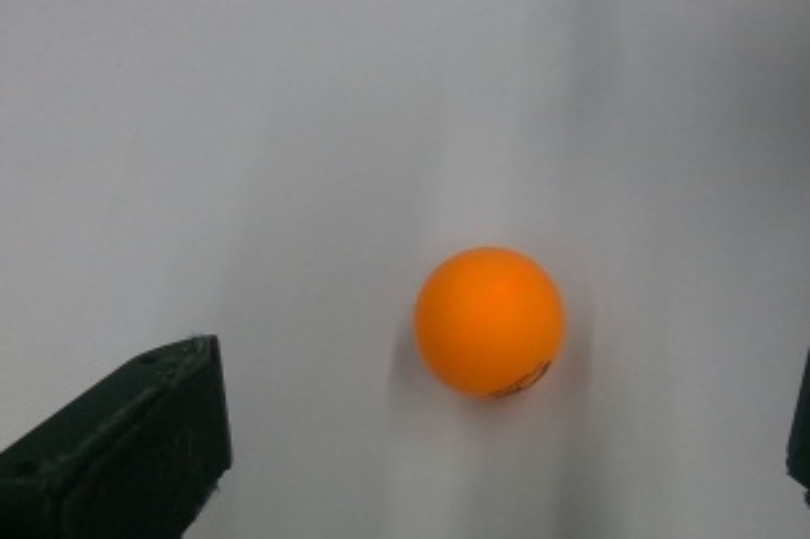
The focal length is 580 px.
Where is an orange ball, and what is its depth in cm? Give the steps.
Pixel: (489, 317)
Endpoints: (415, 322), (564, 322)
Apparent size = 564 - 415 = 149 px
Real size ~ 3.6 cm
Depth = focal length * real size / apparent size = 580 * 3.6 / 149 = 14.0 cm
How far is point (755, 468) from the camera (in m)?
0.148
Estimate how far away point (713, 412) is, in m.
0.154
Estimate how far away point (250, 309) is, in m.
0.187
